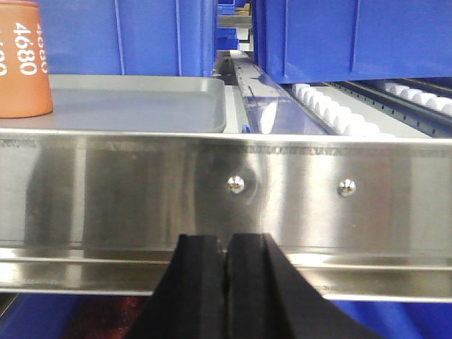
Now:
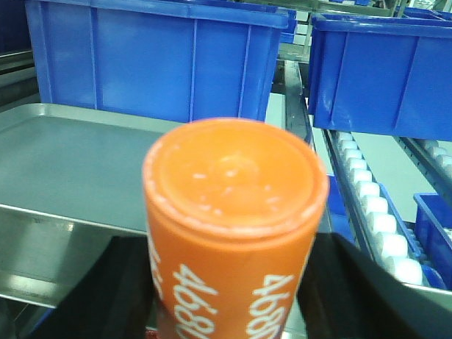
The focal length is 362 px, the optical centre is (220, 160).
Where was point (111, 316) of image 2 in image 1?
on the gripper
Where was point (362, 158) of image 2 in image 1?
[325, 98]
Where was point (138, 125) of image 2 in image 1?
[63, 88]
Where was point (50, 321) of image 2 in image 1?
on the gripper
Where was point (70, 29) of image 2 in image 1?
out of view
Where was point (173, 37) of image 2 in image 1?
out of view
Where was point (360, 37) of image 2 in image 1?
out of view
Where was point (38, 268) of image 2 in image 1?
out of view
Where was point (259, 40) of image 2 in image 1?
out of view
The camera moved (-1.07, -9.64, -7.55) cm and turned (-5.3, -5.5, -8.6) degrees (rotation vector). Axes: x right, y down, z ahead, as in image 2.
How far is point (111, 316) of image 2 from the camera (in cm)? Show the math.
In image 1: it moves with the camera, so can't triangulate
Depth ≈ 7.5 cm
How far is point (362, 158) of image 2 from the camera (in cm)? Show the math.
In image 1: (325, 98)
Lens distortion: small
Without the rotation = (325, 98) rotated by (5.3, 5.5, 8.6) degrees = (377, 80)
Parallax in y = 80 − 158 = -78 px
Pixels from centre = 80 − 160 = -80 px
Depth = (focal length × move down − pixels from centre × move ahead) / parallax = (362 × (-9.64) − (-80) × (-7.55)) / (-78) = (-3489.68 − 604) / (-78) = -4093.68 / (-78) = 52.5 cm
